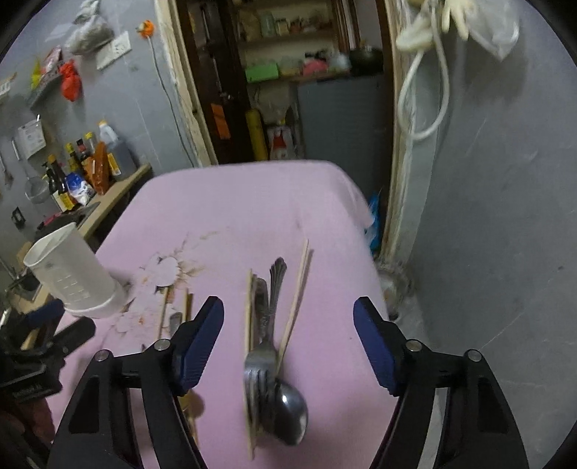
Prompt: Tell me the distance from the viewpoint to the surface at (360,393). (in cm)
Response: 13.6 cm

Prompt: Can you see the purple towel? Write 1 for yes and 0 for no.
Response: 0

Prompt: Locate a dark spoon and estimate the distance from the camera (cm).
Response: (289,411), 12.5 cm

